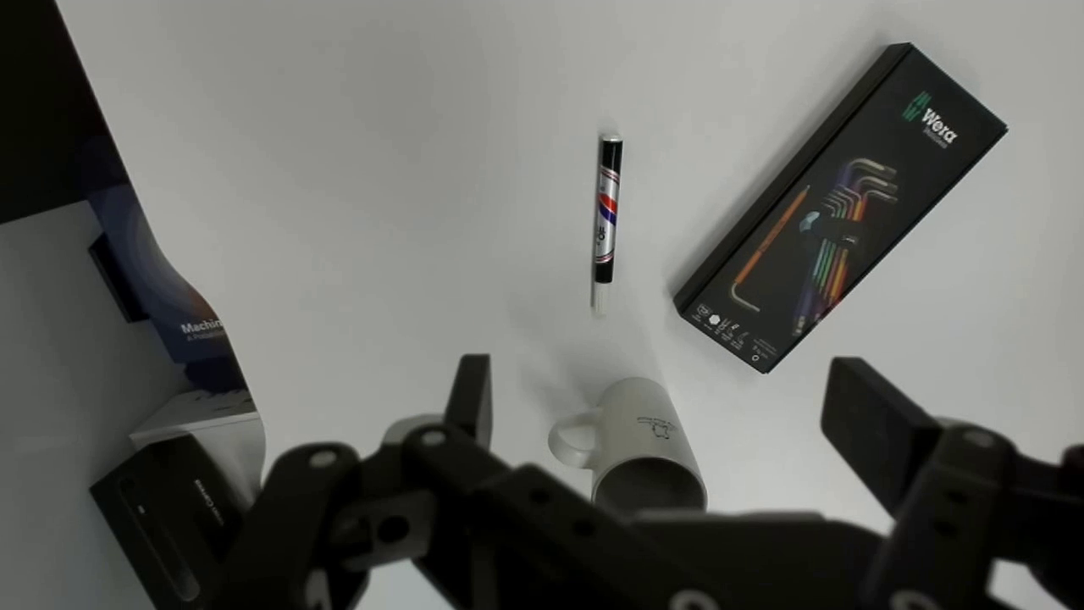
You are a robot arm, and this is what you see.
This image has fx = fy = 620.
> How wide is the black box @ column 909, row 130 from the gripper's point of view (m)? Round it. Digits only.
0.10
